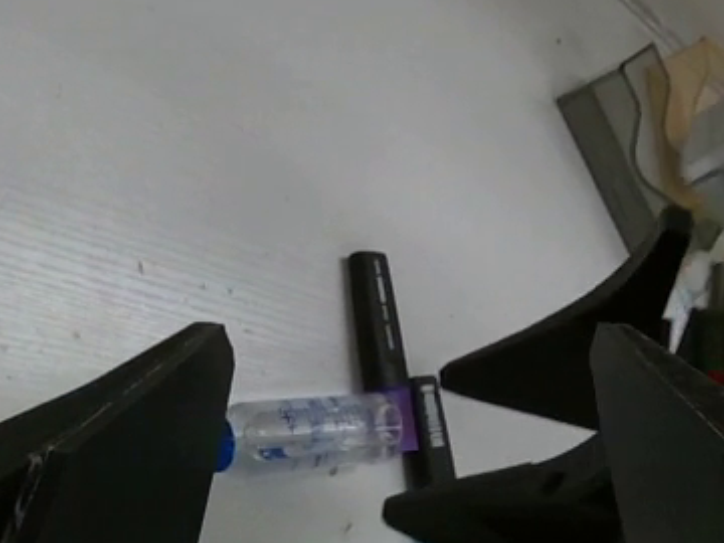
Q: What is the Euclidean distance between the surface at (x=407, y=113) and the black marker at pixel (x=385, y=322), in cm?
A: 14
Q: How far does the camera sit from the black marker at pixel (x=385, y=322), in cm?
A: 41
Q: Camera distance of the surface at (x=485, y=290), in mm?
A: 490
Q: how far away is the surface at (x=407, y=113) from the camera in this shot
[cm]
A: 48
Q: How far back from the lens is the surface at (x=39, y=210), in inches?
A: 13
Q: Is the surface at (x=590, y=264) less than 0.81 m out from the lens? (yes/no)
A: Yes
